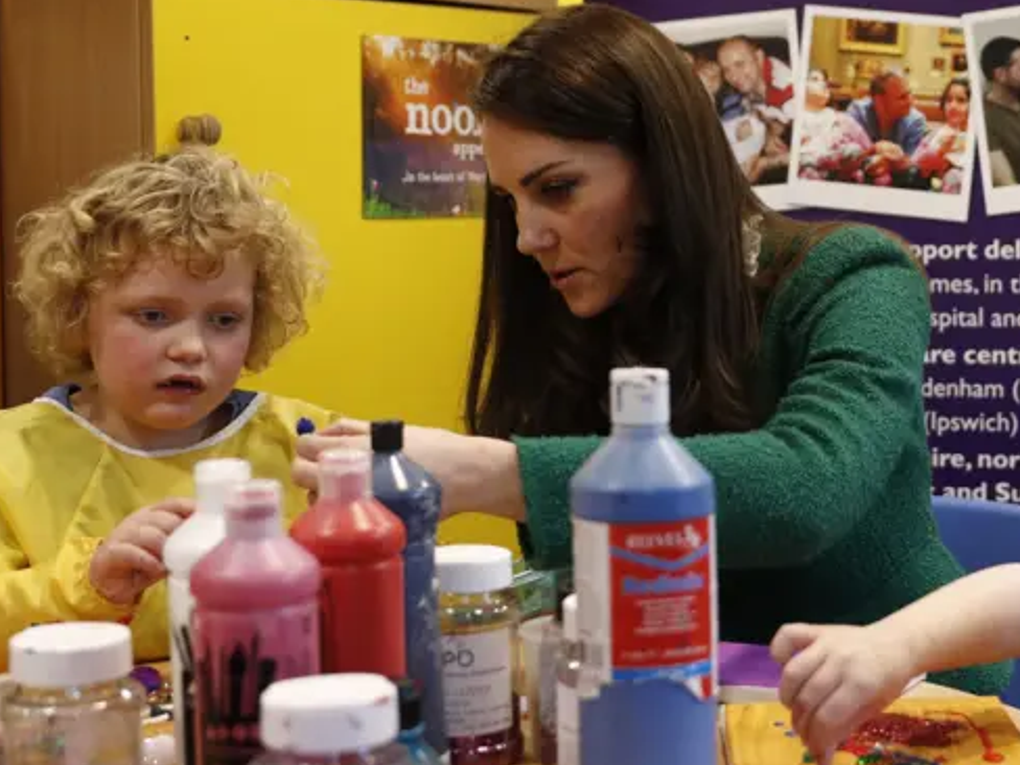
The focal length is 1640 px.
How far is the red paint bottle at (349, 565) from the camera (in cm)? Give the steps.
Endpoints: (349, 448), (347, 673)
True size ≈ 12.9 cm
Size in the image = √((349 − 347)² + (673 − 448)²) = 225 px
Distance = focal length × true size ÷ size in the image = 1640 × 12.9 ÷ 225 = 94.0 cm
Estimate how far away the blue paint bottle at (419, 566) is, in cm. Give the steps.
Endpoints: (385, 421), (446, 749)
True size ≈ 21.1 cm
Size in the image = √((446 − 385)² + (749 − 421)²) = 334 px
Distance = focal length × true size ÷ size in the image = 1640 × 21.1 ÷ 334 = 103.6 cm
